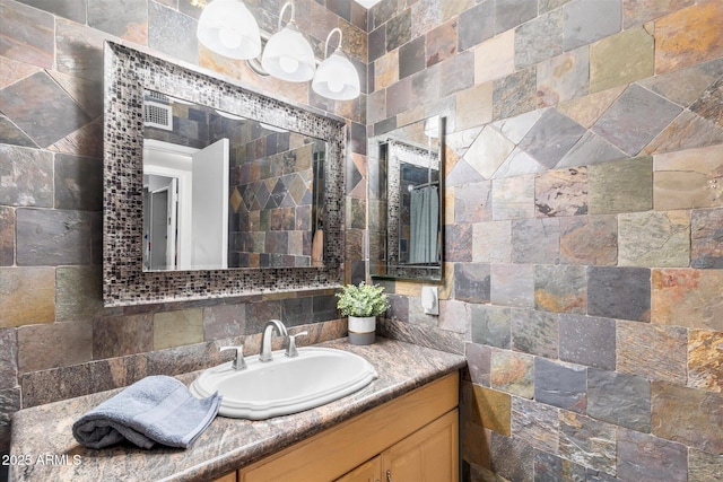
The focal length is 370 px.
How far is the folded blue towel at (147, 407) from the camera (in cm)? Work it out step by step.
Endpoints: (77, 418), (214, 418)
Physical size: about 32.3 cm
Size in pixels = 214 - 77 = 137 px
Distance from the camera = focal length * physical size / size in pixels = 370 * 32.3 / 137 = 87.2 cm
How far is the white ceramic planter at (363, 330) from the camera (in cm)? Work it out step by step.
Endpoints: (362, 317), (362, 345)
Physical size: about 13.7 cm
Size in pixels = 345 - 317 = 28 px
Distance from the camera = focal length * physical size / size in pixels = 370 * 13.7 / 28 = 181.0 cm
